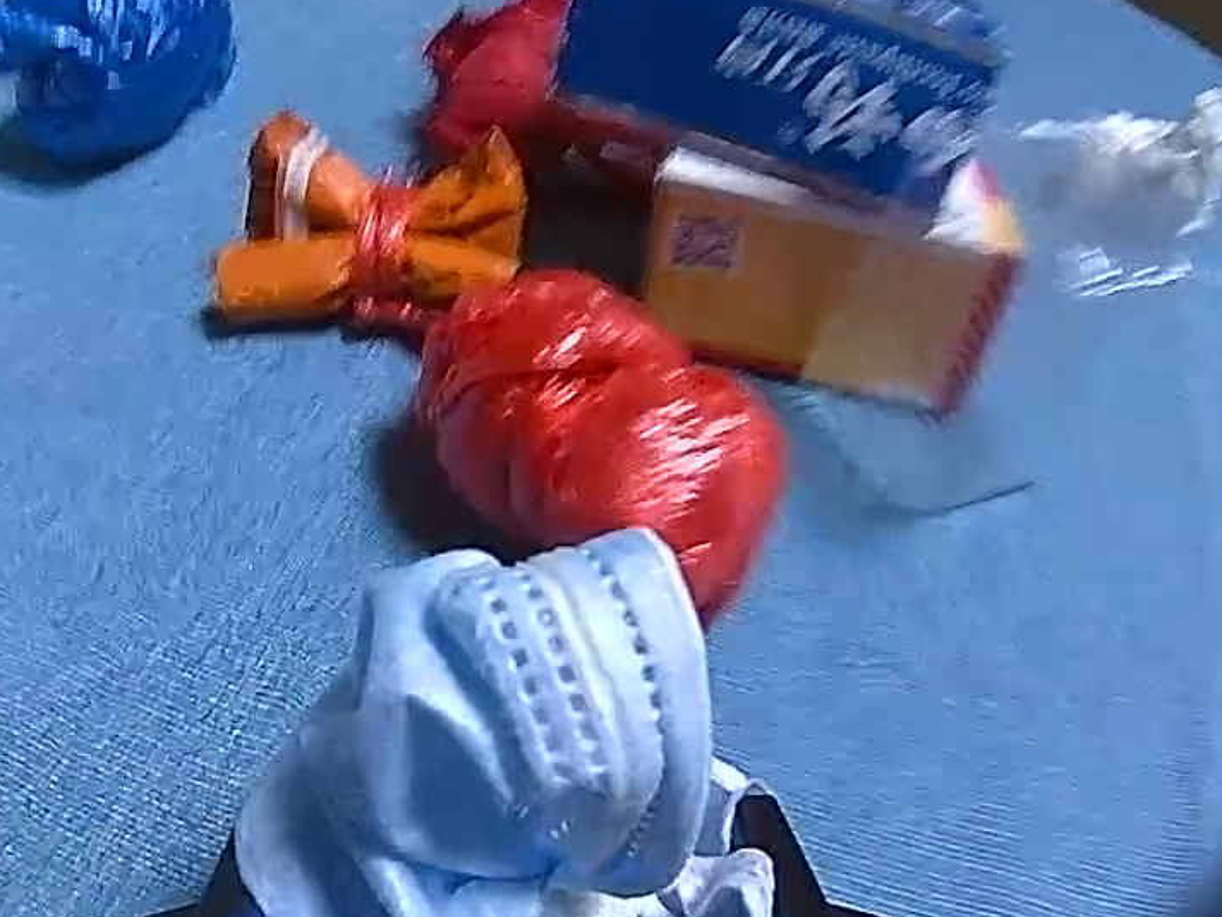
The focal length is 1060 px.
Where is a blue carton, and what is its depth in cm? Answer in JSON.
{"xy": [780, 64], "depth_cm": 19.4}
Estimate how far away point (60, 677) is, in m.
0.176
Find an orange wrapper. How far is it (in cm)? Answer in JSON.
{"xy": [368, 236], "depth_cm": 22.5}
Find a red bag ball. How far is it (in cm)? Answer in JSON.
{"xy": [591, 425], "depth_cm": 16.7}
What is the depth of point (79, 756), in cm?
16.6
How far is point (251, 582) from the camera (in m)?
0.192
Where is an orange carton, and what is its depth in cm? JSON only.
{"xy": [831, 287], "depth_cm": 21.9}
